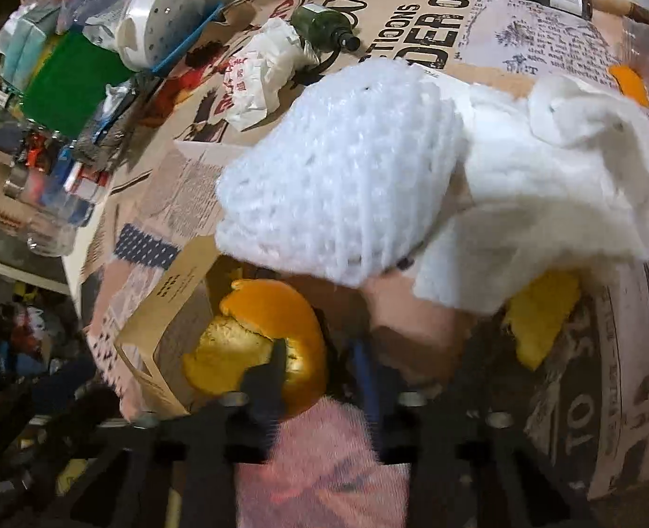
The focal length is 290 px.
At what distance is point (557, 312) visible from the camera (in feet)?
0.27

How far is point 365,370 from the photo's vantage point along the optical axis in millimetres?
89

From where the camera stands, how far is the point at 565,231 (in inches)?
3.39

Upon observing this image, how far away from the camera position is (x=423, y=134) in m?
0.08

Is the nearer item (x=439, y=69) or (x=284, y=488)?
(x=284, y=488)

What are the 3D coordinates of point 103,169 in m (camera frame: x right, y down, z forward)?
(-0.333, -0.147, 0.327)

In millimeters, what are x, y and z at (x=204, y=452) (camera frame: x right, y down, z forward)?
(-27, 43, 52)

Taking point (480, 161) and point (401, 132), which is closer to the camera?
point (401, 132)

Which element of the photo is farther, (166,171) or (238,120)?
(166,171)

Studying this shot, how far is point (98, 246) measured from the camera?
0.32m

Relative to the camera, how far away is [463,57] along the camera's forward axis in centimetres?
13.7

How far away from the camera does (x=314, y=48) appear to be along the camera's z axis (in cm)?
17.4

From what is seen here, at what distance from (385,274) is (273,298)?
0.162 feet

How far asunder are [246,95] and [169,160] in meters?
0.14

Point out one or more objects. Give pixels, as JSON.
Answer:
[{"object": "tipped cardboard box", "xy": [162, 320]}]

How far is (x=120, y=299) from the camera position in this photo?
0.24 metres

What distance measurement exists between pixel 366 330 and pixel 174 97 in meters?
0.41

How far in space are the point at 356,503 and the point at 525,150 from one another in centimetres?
17.3
